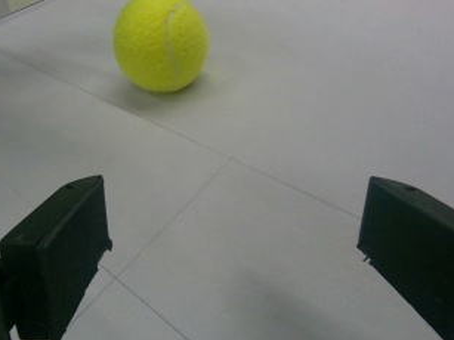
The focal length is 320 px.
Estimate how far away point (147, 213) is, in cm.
17.2
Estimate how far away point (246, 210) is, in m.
0.168
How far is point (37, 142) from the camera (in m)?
0.220
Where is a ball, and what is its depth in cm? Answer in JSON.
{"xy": [160, 45], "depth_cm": 20.2}
